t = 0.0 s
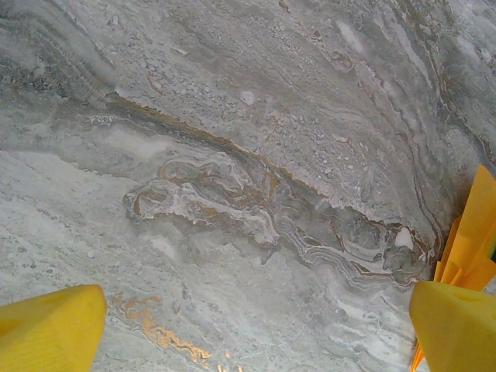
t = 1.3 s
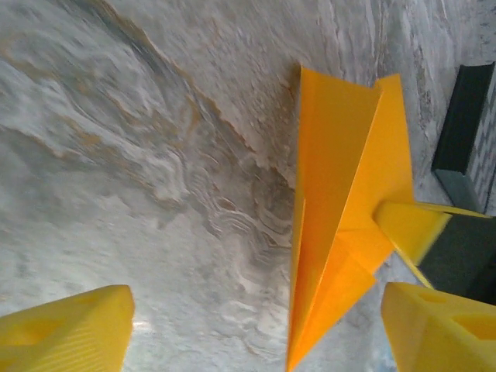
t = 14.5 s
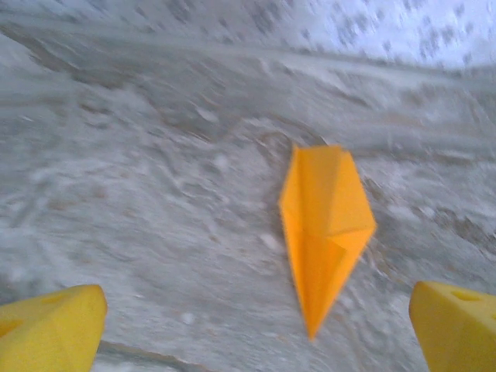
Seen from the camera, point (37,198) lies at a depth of 33.2 centimetres.
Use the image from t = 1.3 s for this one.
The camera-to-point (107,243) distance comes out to 13.1 centimetres.
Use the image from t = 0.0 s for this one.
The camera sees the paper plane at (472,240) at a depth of 26.4 centimetres.
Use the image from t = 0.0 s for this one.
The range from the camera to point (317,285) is 22.6 centimetres.
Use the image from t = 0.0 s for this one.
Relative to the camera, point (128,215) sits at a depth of 18.0 centimetres.
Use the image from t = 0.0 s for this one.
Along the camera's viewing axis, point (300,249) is 22.3 centimetres out.
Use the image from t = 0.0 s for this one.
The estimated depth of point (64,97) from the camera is 17.2 centimetres.
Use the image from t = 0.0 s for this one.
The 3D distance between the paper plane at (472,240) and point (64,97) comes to 33.0 centimetres.
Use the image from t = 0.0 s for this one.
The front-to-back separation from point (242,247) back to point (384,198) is 5.1 centimetres.
